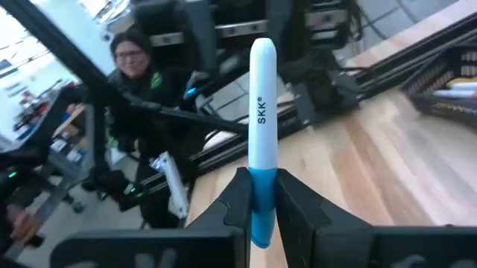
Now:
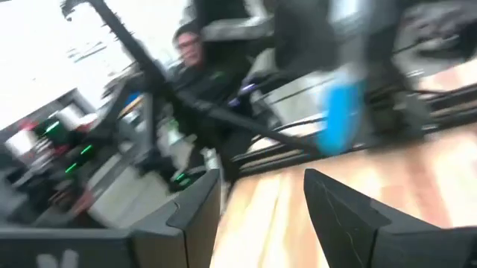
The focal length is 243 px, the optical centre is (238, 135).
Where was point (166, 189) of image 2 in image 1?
[118, 207]
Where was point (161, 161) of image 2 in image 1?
[110, 176]
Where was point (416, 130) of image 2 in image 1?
[351, 99]
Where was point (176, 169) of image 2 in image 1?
[128, 181]
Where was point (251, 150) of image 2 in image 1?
[206, 147]
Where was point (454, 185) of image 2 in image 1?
[387, 138]
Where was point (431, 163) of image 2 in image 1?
[367, 125]
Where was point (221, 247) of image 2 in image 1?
hidden
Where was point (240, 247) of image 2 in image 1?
hidden
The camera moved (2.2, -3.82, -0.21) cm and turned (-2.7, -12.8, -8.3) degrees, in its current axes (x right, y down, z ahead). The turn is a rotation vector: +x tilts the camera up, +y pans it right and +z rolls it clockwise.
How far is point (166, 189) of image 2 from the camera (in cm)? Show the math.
In image 1: (118, 207)
Lens distortion: small
With the camera's turn undone = (118, 207) rotated by (2.7, 12.8, 8.3) degrees = (173, 177)
Parallax in y = 177 − 189 = -12 px
Pixels from centre = 177 − 135 = 42 px
Depth = (focal length × move down − pixels from centre × move ahead) / parallax = (243 × (-3.82) − 42 × (-0.21)) / (-12) = (-928.26 − (-8.82)) / (-12) = -919.44 / (-12) = 76.6 cm
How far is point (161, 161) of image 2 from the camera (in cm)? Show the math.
In image 1: (110, 176)
Lens distortion: small
With the camera's turn undone = (110, 176) rotated by (2.7, 12.8, 8.3) degrees = (170, 148)
Parallax in y = 148 − 161 = -13 px
Pixels from centre = 148 − 135 = 13 px
Depth = (focal length × move down − pixels from centre × move ahead) / parallax = (243 × (-3.82) − 13 × (-0.21)) / (-13) = (-928.26 − (-2.73)) / (-13) = -925.53 / (-13) = 71.2 cm
